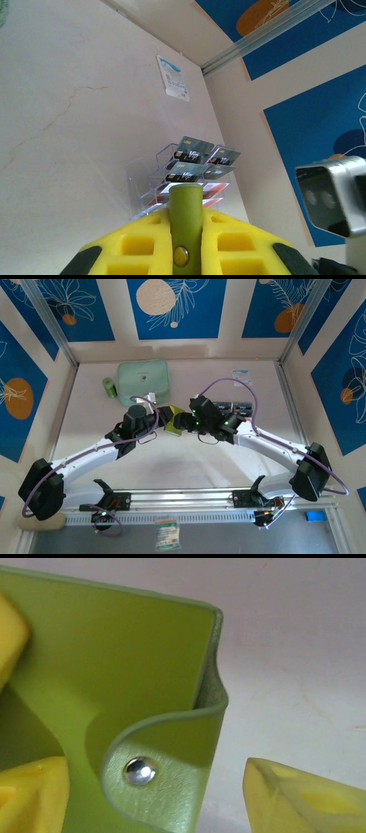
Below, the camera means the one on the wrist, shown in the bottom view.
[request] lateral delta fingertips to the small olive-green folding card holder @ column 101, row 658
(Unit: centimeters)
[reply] left by 1.5cm
